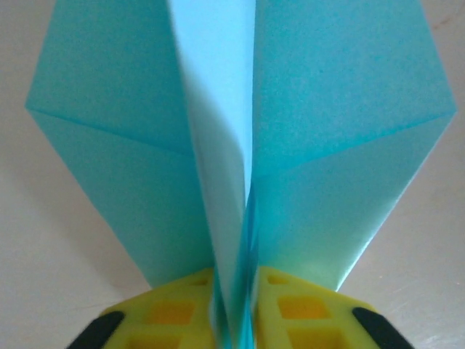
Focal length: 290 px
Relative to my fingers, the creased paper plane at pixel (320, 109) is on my right.
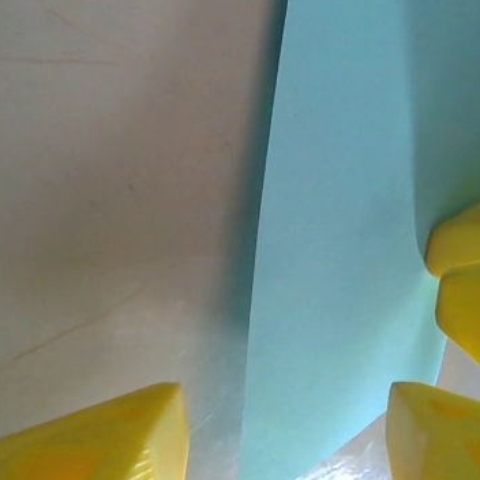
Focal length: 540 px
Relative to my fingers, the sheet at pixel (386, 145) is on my right.
